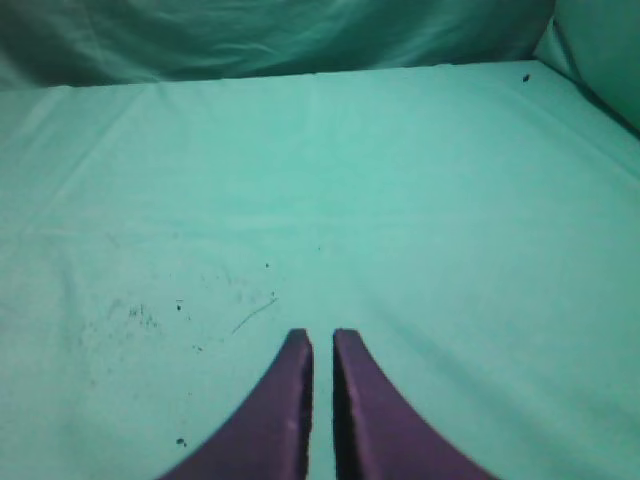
<question>Pick the farther one: point column 517, row 329 or point column 12, row 127.</question>
<answer>point column 12, row 127</answer>
<question>What's the z-distance of point column 87, row 134 from the camera (mm)?</question>
<answer>581</answer>
<question>Which sits further from the lens, point column 393, row 130 or point column 162, row 320?</question>
<answer>point column 393, row 130</answer>
